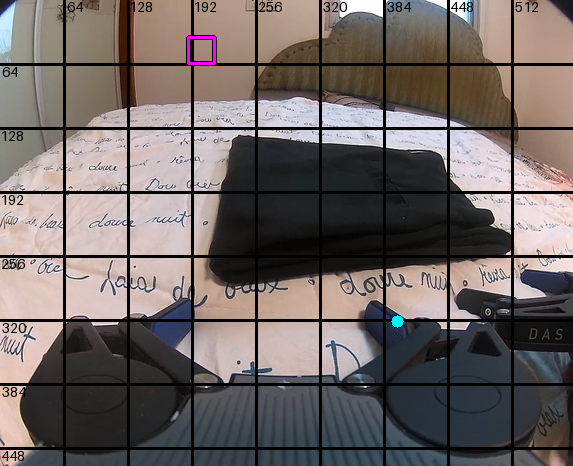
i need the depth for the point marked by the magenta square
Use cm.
Roughly 116.1 cm.
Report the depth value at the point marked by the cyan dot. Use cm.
Roughly 10.7 cm.
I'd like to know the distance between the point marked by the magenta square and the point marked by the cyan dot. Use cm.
Roughly 159.8 cm.
